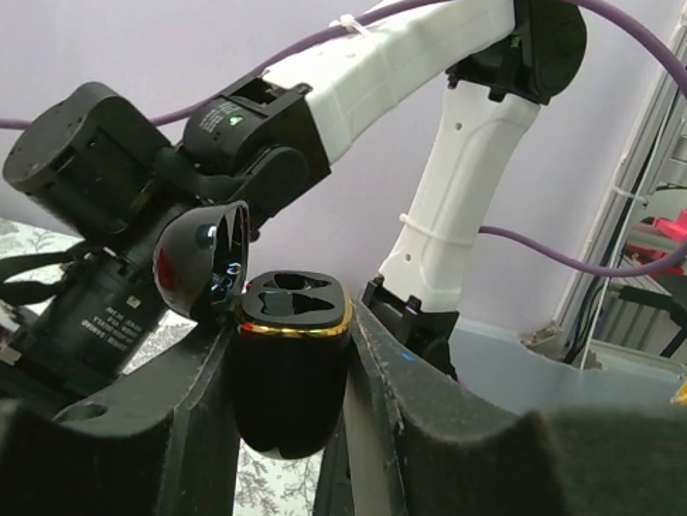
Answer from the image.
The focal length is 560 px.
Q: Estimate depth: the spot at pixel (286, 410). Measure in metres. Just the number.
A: 0.116
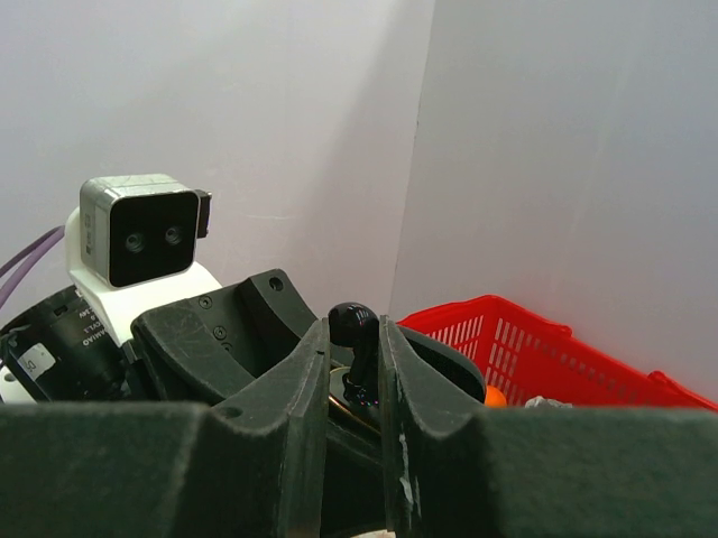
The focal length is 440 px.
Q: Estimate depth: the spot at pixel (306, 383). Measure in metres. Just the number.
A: 0.090
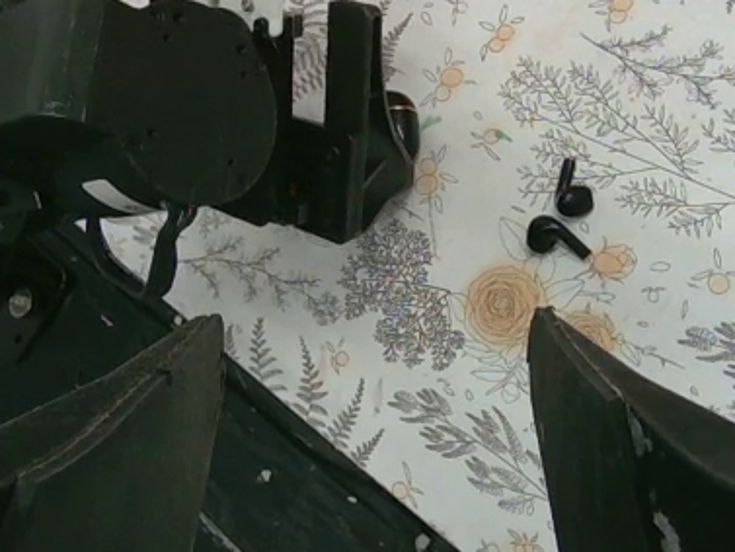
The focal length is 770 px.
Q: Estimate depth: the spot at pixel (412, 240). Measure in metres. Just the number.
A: 0.402
